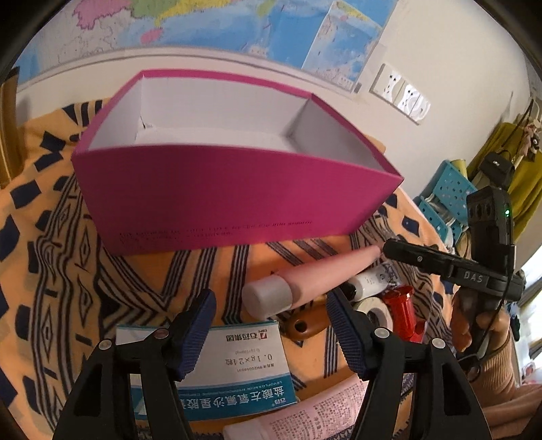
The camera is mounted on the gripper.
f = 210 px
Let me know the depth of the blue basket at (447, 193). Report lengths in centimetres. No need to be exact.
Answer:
64 cm
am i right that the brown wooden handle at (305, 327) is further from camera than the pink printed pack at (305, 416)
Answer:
yes
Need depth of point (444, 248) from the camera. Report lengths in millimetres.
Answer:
360 mm
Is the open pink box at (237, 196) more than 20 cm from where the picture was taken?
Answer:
no
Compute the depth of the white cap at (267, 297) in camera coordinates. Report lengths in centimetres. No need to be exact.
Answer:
13 cm
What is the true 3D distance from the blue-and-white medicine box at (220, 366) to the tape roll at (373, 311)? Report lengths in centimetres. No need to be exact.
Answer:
15 cm
